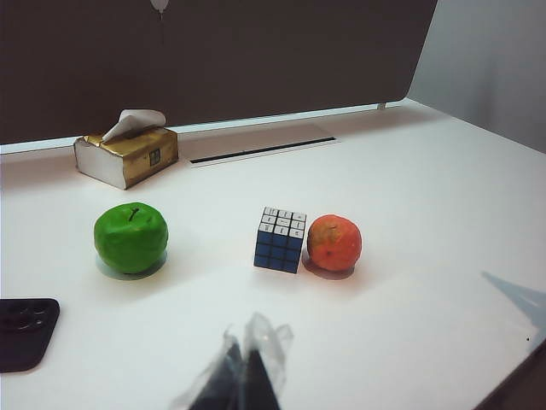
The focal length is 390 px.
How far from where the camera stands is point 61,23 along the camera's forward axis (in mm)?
592

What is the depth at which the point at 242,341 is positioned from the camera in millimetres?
403

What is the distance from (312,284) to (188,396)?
201mm

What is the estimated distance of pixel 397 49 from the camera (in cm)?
104.9

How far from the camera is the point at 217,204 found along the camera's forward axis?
61.2cm

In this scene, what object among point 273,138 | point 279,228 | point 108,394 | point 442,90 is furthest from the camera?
point 442,90

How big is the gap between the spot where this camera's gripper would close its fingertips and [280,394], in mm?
298

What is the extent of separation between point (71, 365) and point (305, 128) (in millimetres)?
726

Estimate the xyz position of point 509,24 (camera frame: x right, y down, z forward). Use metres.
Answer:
(0.705, -0.558, 1.192)

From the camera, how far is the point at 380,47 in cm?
100.9

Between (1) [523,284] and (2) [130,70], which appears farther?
(2) [130,70]

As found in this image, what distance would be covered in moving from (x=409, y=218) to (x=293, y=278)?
0.884 ft

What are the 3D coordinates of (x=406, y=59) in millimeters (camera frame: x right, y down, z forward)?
(355, -412, 1094)

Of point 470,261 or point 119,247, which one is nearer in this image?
point 119,247

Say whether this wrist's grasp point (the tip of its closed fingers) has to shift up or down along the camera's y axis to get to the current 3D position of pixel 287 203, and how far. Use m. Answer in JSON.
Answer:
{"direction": "up", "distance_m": 0.042}

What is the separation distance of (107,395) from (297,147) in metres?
0.614

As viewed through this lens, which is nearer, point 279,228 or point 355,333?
point 355,333

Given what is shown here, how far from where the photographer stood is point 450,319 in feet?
1.538

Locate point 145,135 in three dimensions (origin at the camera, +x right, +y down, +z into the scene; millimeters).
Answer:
(-225, -118, 647)

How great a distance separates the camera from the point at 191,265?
1.600 feet

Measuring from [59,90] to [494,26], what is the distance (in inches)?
49.27

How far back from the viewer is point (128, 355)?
37.2 cm

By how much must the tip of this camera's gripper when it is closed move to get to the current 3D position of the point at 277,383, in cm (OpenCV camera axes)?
(0.7, 13.0, 27.3)

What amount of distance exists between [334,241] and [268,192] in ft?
0.727

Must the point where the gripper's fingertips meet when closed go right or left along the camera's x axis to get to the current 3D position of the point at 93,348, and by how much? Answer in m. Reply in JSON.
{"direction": "left", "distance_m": 0.170}

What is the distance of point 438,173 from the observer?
827mm

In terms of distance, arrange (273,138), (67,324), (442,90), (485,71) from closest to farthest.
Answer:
(67,324) → (273,138) → (485,71) → (442,90)
